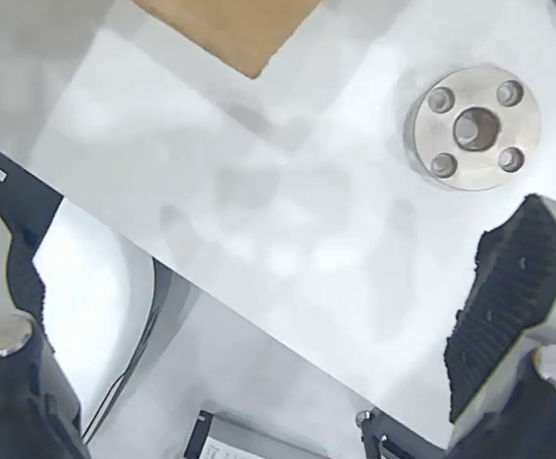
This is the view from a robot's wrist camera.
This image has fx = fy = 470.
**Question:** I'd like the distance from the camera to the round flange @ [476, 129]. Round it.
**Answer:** ~0.23 meters

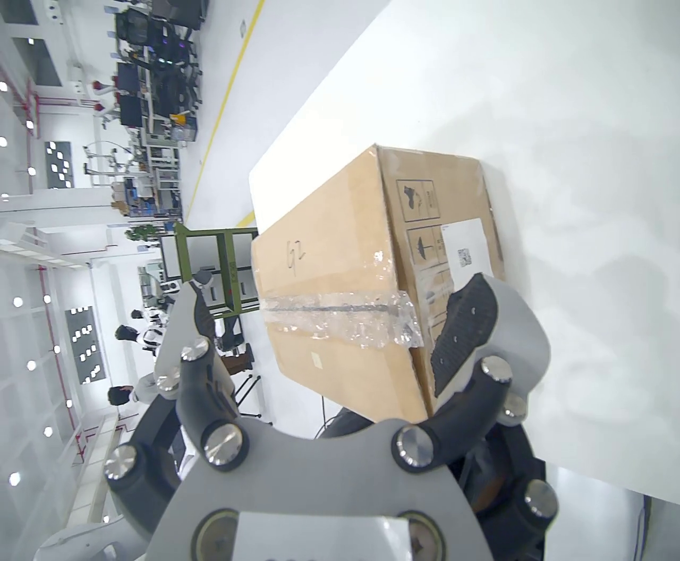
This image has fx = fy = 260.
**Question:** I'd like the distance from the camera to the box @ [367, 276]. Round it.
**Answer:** ~0.21 meters

